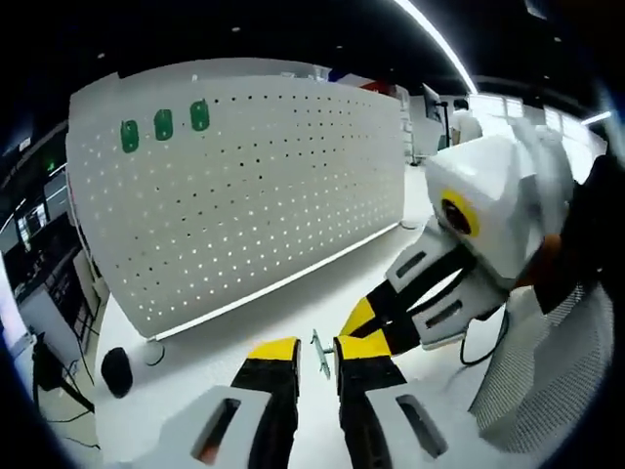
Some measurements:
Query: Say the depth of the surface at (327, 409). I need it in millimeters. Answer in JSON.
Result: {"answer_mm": 172}
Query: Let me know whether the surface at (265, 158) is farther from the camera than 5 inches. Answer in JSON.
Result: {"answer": true}
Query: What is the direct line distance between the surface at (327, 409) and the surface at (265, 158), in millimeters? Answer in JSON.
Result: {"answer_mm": 347}
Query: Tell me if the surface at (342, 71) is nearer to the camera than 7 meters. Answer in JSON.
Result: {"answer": true}
